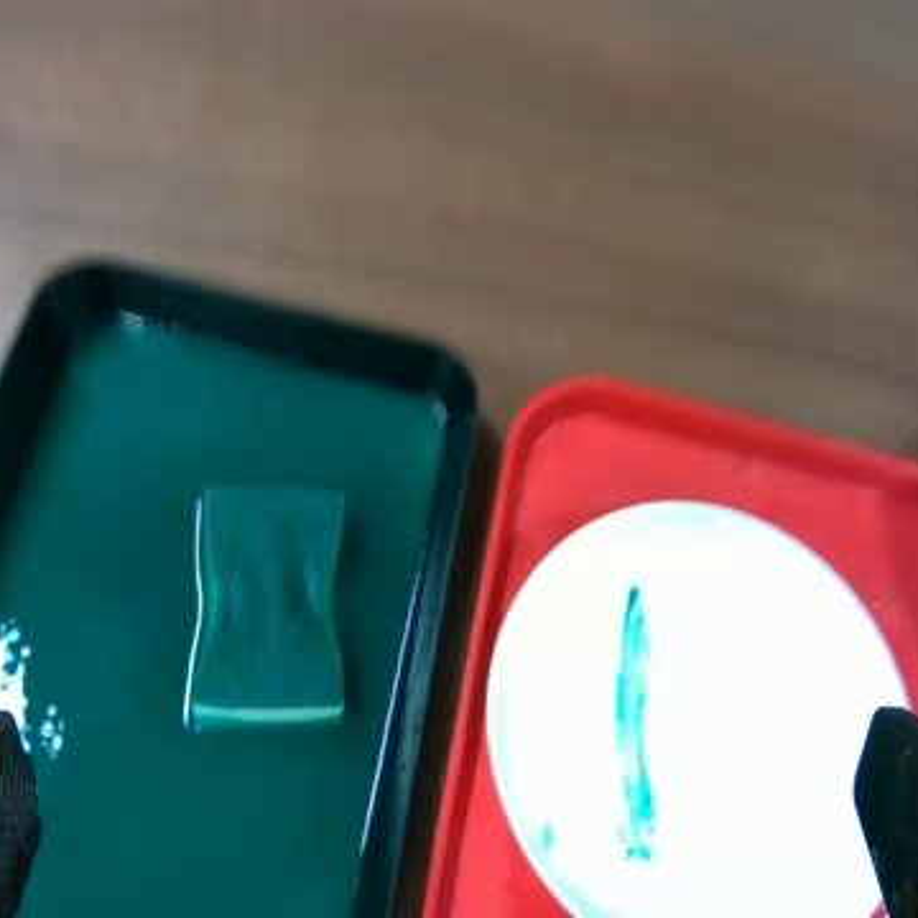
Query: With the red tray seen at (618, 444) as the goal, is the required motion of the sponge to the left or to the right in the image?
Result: right
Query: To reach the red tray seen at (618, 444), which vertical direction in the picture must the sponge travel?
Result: up
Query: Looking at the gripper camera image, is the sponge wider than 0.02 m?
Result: Yes
